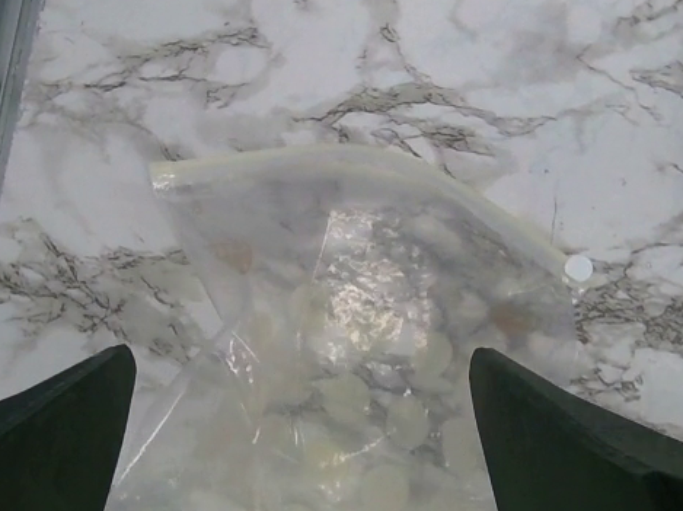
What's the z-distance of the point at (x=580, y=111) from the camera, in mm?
Measured from the camera, the point at (x=580, y=111) is 348 mm away.
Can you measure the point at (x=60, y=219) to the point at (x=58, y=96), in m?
In the real scene, the point at (x=60, y=219) and the point at (x=58, y=96) are separated by 0.087 m, point to point.
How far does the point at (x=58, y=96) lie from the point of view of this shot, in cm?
Relative to the camera, the point at (x=58, y=96) sits at a depth of 39.9 cm.
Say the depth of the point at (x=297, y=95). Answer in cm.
The point at (x=297, y=95) appears at a camera distance of 37.4 cm.
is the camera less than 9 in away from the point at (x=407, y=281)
no
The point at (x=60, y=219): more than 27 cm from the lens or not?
yes
